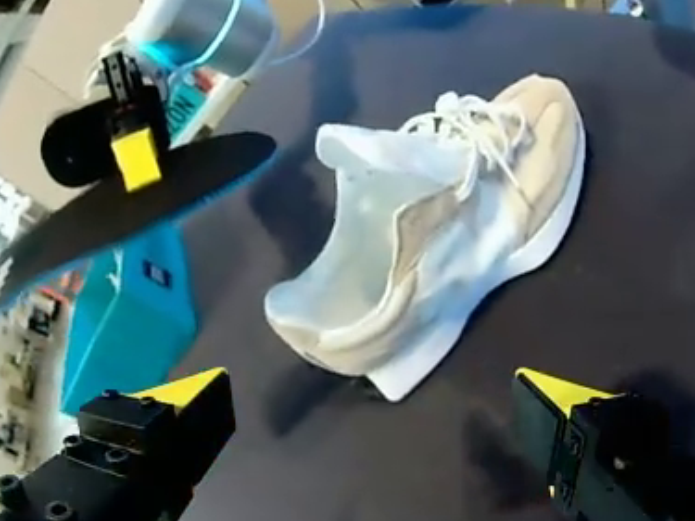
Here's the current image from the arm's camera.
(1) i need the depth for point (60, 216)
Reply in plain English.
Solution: Roughly 0.187 metres from the viewpoint.
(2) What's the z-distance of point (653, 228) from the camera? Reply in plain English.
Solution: 0.208 metres or so.
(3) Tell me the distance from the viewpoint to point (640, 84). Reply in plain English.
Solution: Looks like 0.247 metres.
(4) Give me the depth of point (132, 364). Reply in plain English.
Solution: Looks like 0.535 metres.
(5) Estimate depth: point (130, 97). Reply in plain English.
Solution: Approximately 0.239 metres.
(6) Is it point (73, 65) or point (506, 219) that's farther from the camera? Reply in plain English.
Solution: The farther one is point (73, 65).
